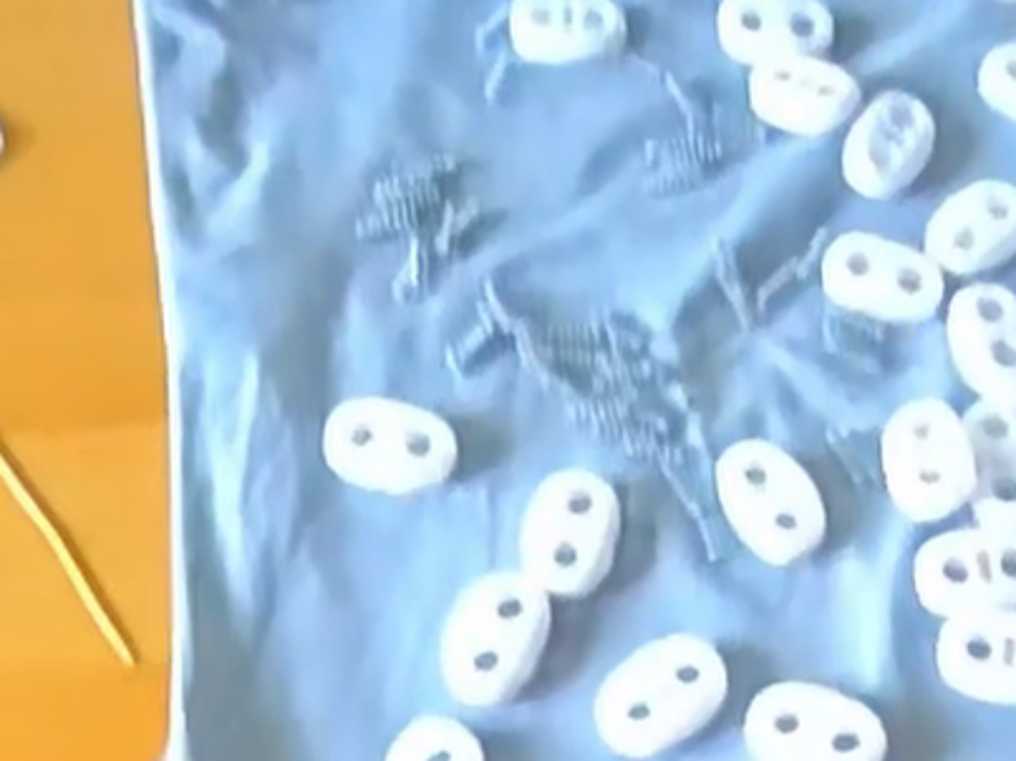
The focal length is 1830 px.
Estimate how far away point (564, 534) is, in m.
0.308
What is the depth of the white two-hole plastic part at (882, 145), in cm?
35.1
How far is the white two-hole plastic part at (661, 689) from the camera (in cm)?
29.9
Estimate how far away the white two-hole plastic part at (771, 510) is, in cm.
31.6
